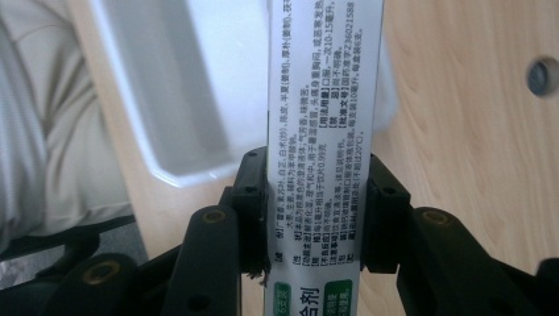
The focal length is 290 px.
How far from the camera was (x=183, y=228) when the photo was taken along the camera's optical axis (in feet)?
1.05

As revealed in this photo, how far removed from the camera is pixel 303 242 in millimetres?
85

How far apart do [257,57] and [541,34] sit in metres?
0.34

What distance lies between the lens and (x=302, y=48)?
0.07 meters

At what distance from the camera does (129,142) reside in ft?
1.01

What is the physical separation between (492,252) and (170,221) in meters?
0.40

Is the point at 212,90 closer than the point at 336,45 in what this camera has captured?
No

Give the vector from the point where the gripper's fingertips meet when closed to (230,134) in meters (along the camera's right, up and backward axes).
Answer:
(-0.061, 0.034, -0.196)

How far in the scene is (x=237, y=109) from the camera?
0.31 m

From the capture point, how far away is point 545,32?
33.9cm

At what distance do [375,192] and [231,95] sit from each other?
9.86 inches

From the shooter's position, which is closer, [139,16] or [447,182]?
[139,16]

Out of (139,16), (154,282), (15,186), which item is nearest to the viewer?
(154,282)

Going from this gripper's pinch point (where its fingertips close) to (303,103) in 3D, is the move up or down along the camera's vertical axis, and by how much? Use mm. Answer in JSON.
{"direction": "up", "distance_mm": 23}

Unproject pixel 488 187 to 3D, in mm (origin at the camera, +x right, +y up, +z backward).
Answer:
(260, -36, -351)

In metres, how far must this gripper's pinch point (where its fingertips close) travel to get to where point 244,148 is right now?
0.20

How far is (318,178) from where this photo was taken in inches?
3.22

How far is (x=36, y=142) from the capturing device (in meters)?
0.32

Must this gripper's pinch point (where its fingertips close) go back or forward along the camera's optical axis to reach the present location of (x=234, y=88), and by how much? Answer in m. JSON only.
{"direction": "forward", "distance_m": 0.193}

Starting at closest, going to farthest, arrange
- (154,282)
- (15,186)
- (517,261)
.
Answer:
1. (154,282)
2. (15,186)
3. (517,261)

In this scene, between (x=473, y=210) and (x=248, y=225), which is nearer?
(x=248, y=225)

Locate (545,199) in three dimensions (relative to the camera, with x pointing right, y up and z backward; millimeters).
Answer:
(338, -52, -360)

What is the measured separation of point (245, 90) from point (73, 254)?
1.527ft

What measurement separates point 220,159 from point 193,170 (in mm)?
30

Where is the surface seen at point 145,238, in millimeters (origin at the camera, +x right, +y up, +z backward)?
(-148, -90, -319)

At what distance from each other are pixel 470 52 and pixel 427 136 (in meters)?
0.11

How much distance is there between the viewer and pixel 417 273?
68 millimetres
